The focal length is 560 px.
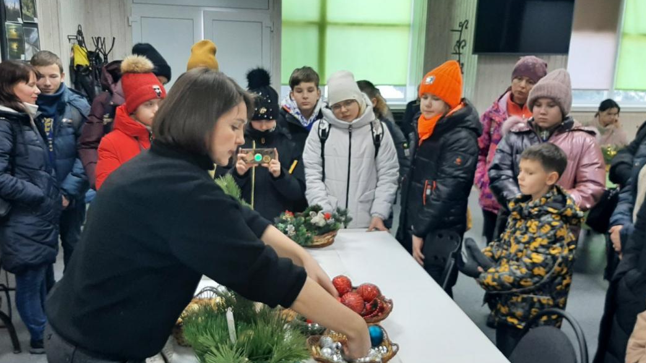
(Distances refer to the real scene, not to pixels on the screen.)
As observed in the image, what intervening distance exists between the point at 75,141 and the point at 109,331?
2374 mm

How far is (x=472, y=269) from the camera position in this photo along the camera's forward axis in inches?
86.4

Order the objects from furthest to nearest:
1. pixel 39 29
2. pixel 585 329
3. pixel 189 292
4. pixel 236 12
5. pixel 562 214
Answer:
pixel 236 12 > pixel 39 29 > pixel 585 329 > pixel 562 214 > pixel 189 292

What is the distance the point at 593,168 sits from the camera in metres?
2.73

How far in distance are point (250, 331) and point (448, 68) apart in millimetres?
1852

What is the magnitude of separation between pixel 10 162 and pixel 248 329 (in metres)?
1.95

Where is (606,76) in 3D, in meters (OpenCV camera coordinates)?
(3.72, -1.37, 7.47)

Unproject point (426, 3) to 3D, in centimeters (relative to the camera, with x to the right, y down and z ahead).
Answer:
(125, -214, 680)

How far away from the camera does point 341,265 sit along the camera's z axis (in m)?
2.19

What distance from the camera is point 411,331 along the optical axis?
5.54 feet

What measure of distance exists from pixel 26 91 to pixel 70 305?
173 cm

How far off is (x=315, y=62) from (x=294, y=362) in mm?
6255

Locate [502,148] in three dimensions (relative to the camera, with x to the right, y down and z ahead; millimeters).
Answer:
(930, -173, 2921)

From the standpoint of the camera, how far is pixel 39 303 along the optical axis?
277cm

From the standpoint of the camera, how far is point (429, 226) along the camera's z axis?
273cm

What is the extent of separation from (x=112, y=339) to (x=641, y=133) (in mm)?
3043

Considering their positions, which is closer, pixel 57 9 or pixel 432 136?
pixel 432 136

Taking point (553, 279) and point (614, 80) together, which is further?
point (614, 80)

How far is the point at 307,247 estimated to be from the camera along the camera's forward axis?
2.35 metres

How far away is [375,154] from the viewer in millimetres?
2780

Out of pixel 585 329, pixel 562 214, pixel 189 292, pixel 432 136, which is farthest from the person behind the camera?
pixel 585 329

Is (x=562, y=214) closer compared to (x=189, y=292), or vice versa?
(x=189, y=292)

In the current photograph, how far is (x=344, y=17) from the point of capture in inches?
280
